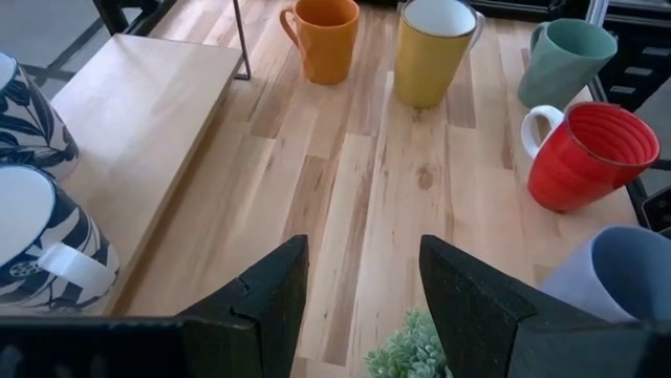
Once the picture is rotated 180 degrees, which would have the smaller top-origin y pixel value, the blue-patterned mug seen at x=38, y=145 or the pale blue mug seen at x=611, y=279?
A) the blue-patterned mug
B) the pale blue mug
B
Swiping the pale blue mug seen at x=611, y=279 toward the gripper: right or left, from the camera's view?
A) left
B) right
A
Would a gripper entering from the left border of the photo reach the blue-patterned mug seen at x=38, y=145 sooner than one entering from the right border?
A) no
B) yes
B
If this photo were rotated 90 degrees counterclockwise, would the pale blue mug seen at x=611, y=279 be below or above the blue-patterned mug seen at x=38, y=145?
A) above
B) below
A
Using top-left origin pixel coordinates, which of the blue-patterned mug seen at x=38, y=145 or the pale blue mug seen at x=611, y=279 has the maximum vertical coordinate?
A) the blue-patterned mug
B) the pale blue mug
B
